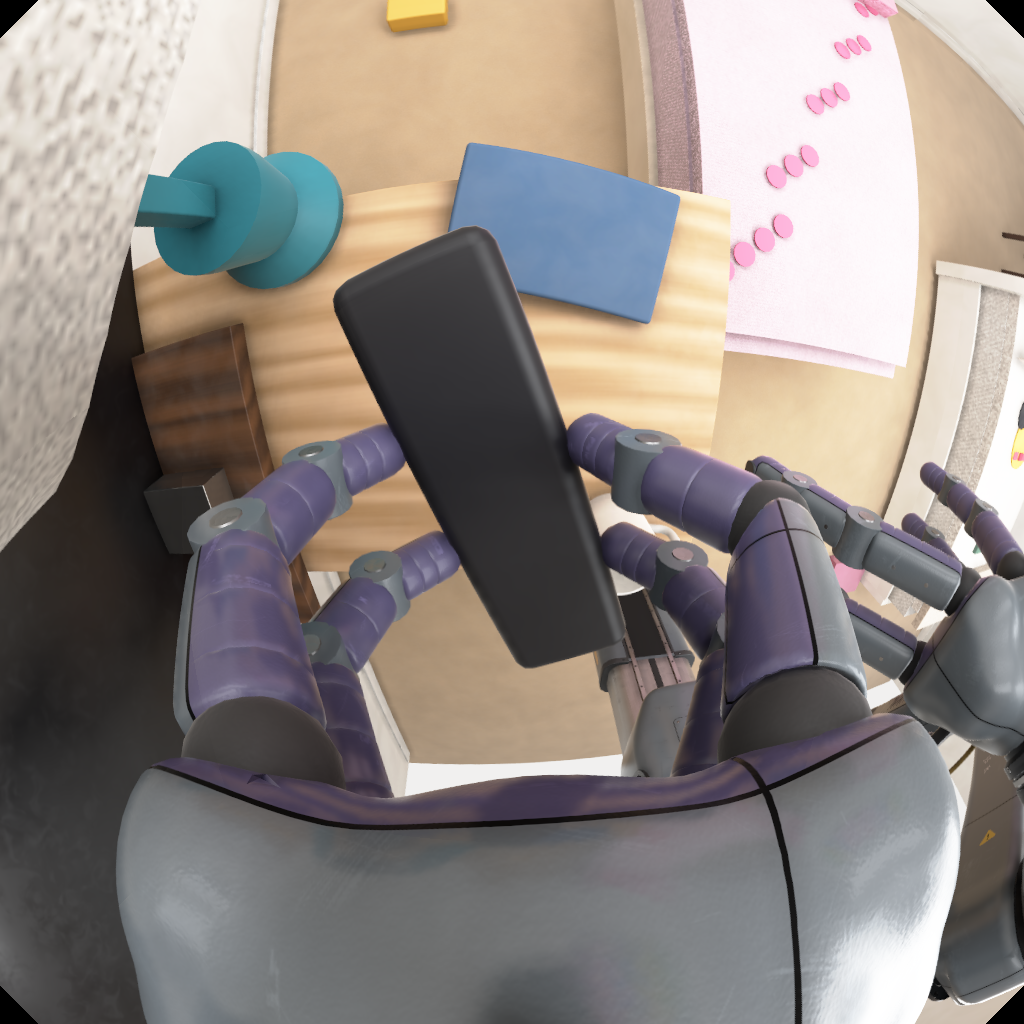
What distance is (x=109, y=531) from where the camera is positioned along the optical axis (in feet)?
1.11

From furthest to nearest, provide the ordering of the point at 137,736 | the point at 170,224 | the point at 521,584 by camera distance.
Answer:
the point at 137,736 > the point at 170,224 > the point at 521,584

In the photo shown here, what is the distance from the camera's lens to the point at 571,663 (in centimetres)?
245.8

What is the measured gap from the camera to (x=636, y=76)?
2.656 feet

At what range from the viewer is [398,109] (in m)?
1.01

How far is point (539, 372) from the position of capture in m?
0.12

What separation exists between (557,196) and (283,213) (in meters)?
0.25

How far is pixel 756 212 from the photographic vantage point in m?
0.78

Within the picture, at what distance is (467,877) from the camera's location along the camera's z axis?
0.068ft

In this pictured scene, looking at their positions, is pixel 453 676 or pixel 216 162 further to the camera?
pixel 453 676

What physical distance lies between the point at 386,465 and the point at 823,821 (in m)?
0.14

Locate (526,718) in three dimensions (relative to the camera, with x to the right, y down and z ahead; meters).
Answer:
(0.104, 1.484, 2.773)

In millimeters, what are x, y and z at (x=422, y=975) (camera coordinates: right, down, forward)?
(-5, 28, 14)

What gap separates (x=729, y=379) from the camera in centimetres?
159.3

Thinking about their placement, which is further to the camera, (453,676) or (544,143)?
(453,676)

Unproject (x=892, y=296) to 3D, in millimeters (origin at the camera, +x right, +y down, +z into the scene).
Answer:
(1259, -713, 849)

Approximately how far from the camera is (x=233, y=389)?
39.8 cm

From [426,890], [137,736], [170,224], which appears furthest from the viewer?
[137,736]

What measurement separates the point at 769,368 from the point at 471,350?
1947 millimetres

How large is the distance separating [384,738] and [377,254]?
2947mm

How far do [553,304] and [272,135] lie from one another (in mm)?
1716

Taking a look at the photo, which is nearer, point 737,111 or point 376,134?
point 737,111

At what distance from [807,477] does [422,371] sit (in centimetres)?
18.4
